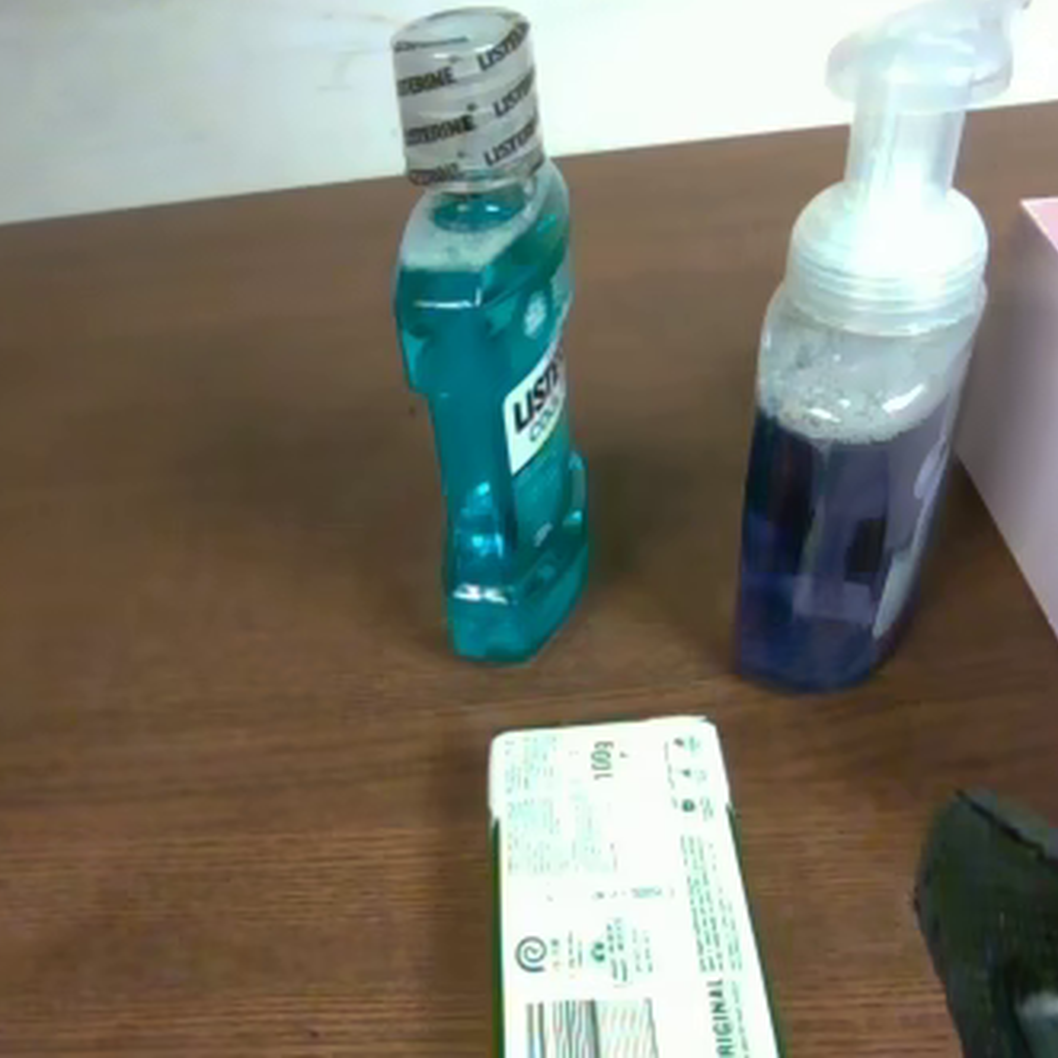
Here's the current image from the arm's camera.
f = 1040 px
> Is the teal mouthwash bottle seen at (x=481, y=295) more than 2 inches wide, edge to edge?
no
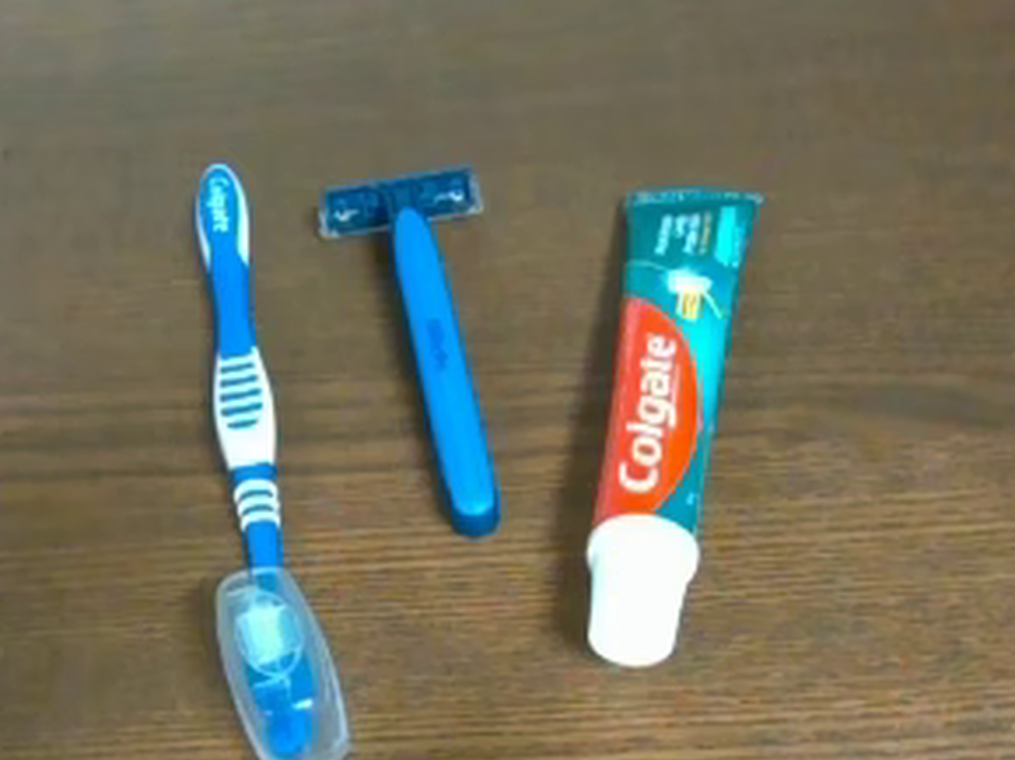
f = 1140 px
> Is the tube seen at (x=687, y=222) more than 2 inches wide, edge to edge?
no
